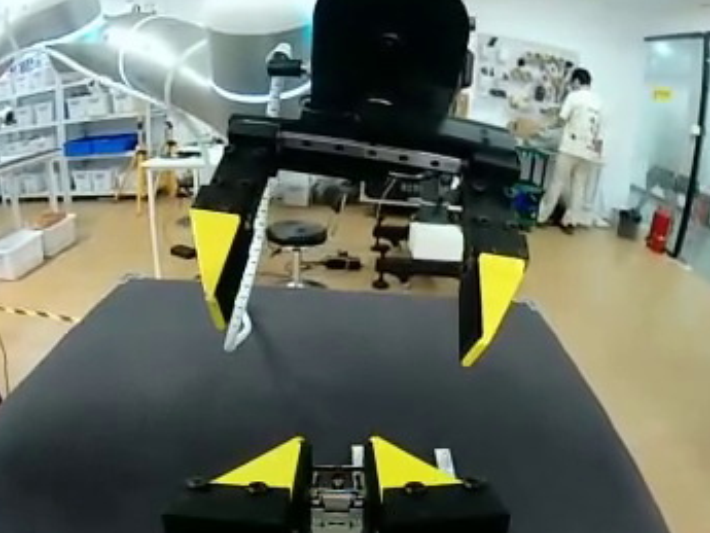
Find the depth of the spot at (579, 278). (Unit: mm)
2706mm.
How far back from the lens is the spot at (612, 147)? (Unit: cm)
398.1cm.
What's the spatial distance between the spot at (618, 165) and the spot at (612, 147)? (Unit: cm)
22.5cm.
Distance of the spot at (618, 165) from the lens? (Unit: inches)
159.5in.
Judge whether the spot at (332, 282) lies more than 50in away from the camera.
Yes.
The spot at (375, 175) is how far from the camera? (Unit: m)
0.207m.
